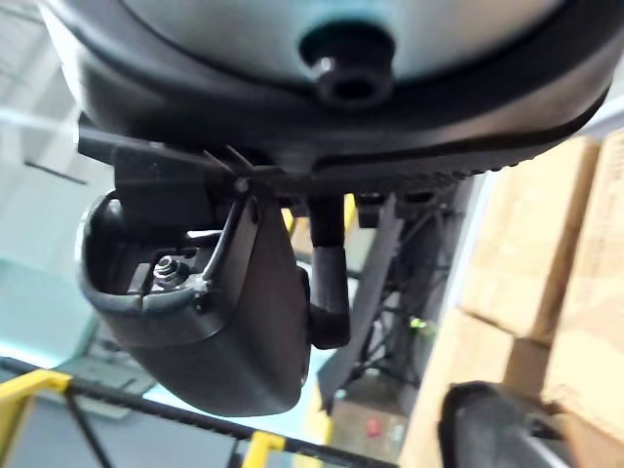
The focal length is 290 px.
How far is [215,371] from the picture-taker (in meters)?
0.061

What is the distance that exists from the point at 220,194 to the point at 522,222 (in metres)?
0.360

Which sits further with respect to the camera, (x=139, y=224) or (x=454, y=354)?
(x=454, y=354)

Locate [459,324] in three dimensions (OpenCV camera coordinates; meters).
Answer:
(0.172, 0.104, 0.360)

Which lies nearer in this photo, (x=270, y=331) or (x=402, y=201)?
(x=270, y=331)

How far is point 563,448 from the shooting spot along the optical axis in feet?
0.659

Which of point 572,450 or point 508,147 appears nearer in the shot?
point 508,147

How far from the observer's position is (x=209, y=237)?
6.0 cm

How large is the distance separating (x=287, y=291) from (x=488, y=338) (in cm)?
31.6

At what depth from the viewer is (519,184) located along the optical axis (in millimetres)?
352

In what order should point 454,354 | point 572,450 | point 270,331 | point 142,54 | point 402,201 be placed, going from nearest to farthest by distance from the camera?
point 142,54, point 270,331, point 402,201, point 572,450, point 454,354

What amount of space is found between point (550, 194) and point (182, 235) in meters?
0.364

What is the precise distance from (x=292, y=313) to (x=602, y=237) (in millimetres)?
290

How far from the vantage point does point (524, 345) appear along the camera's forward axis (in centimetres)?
28.8

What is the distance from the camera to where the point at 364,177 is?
0.065 meters

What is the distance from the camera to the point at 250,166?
62 mm

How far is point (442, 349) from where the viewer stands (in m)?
0.374

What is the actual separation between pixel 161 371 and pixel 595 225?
331mm

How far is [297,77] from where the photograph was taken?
0.049m

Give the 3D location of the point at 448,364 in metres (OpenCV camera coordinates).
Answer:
(0.157, 0.151, 0.355)

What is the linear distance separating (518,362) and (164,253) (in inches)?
13.38

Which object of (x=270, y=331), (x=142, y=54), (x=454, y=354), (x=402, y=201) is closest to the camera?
(x=142, y=54)

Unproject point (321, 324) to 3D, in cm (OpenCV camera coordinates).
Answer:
(0.1, 3.0, 10.4)
